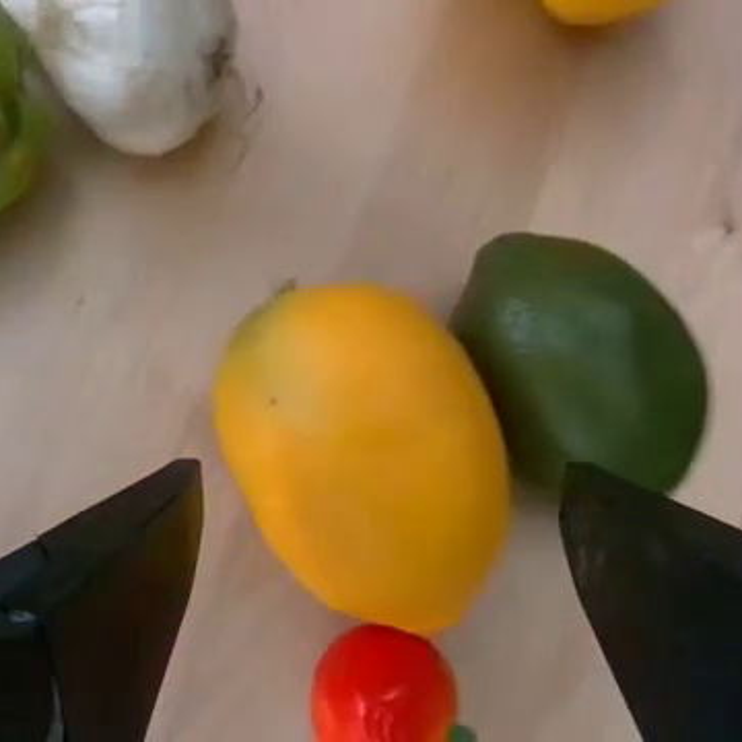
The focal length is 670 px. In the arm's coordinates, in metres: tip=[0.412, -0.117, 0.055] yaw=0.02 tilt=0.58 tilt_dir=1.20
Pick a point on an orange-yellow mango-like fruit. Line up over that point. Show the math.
Orange-yellow mango-like fruit: pixel (361, 454)
Where the gripper would land: (344, 494)
Error right in the picture ≈ 0.002 m
Error up in the picture ≈ 0.007 m
Picture right, in the arm's axes = (cos(yaw), sin(yaw)) = (cos(0.02), sin(0.02)) = (1.000, 0.020)
Picture up, in the arm's axes = (-sin(yaw), cos(yaw)) = (-0.020, 1.000)
Move = error right · picture right + error up · picture up = 0.002 · (1.000, 0.020) + 0.007 · (-0.020, 1.000) = (0.002, 0.007) m
Target = tip + move = (0.412, -0.117) + (0.002, 0.007) = (0.414, -0.110) m
Length of the move = √(0.002² + 0.007²) = 0.007 m
Lined up already (within 0.02 m)? 0.007 < 0.02, so yes
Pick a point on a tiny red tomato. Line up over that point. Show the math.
Tiny red tomato: pixel (382, 685)
Where the gripper would land: (344, 494)
Error right in the picture ≈ 0.015 m
Error up in the picture ≈ -0.039 m
Picture right, in the arm's axes = (cos(yaw), sin(yaw)) = (cos(0.02), sin(0.02)) = (1.000, 0.020)
Picture up, in the arm's axes = (-sin(yaw), cos(yaw)) = (-0.020, 1.000)
Move = error right · picture right + error up · picture up = 0.015 · (1.000, 0.020) + (-0.039) · (-0.020, 1.000) = (0.016, -0.039) m
Target = tip + move = (0.412, -0.117) + (0.016, -0.039) = (0.428, -0.156) m
Length of the move = √(0.016² + (-0.039)²) = 0.042 m
Lined up already (within 0.02 m)? 0.042 ≥ 0.02, so no
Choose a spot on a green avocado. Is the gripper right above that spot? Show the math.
Green avocado: pixel (584, 382)
Where the gripper would land: (344, 494)
Error right in the picture ≈ 0.053 m
Error up in the picture ≈ 0.023 m
Picture right, in the arm's axes = (cos(yaw), sin(yaw)) = (cos(0.02), sin(0.02)) = (1.000, 0.020)
Picture up, in the arm's axes = (-sin(yaw), cos(yaw)) = (-0.020, 1.000)
Move = error right · picture right + error up · picture up = 0.053 · (1.000, 0.020) + 0.023 · (-0.020, 1.000) = (0.053, 0.024) m
Target = tip + move = (0.412, -0.117) + (0.053, 0.024) = (0.465, -0.093) m
Length of the move = √(0.053² + 0.024²) = 0.058 m
Lined up (within 0.02 m)? 0.058 ≥ 0.02, so no
